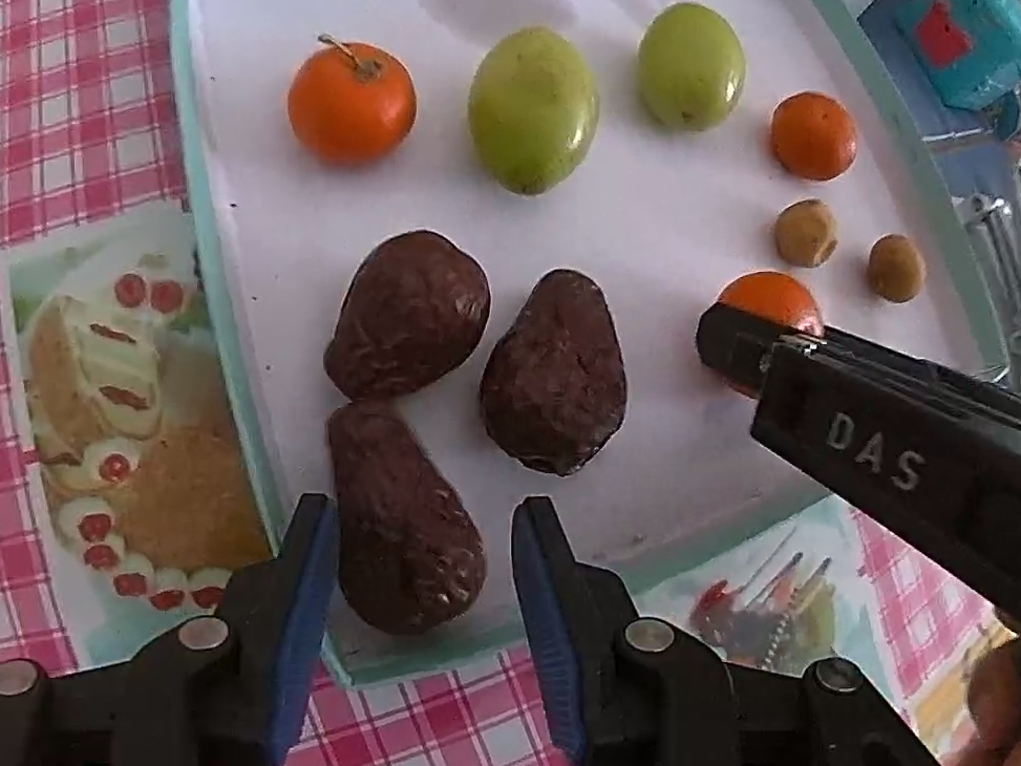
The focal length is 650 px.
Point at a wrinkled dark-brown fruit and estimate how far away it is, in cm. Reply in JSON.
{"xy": [409, 548], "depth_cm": 12.8}
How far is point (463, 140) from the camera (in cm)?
19.2
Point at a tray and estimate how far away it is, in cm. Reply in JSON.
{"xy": [660, 216], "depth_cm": 19.9}
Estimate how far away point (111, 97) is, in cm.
18.0
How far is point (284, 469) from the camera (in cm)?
15.6
